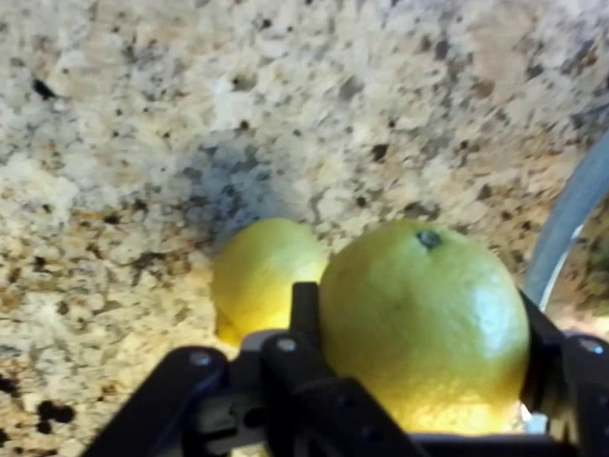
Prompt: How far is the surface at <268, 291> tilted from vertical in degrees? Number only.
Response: 68

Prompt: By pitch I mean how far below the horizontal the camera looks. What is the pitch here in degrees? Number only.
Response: 67

